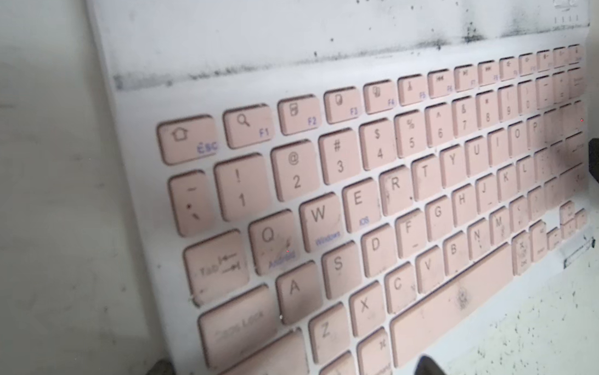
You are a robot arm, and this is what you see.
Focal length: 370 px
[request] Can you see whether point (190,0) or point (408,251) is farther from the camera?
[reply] point (408,251)
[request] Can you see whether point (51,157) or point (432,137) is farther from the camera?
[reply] point (432,137)
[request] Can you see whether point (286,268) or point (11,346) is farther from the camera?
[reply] point (286,268)
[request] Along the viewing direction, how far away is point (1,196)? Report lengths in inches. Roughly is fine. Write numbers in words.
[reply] three inches
